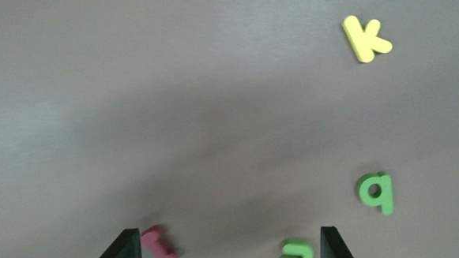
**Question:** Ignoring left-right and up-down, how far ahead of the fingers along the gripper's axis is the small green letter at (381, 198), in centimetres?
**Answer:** 6.2 centimetres more.

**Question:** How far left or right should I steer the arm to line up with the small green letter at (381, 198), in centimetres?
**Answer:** 10.9 centimetres right to line up with the small green letter at (381, 198).

